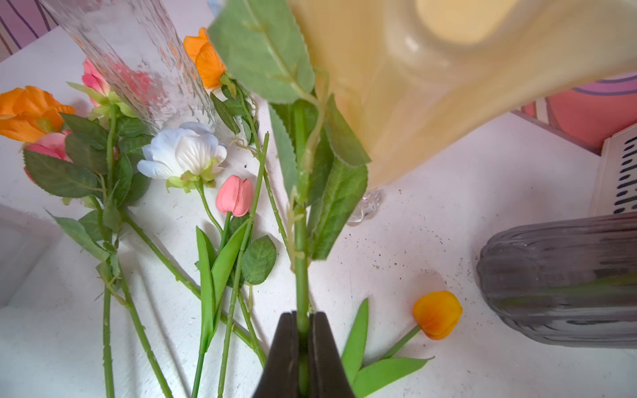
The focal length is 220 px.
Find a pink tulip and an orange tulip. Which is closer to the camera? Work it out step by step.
Pink tulip: at (235, 195), depth: about 24.1 cm
Orange tulip: at (436, 312), depth: about 21.0 cm
Comparison: 21.0 < 24.1
Closer: orange tulip
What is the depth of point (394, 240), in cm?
26.0
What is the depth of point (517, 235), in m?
0.215
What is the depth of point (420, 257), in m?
0.254
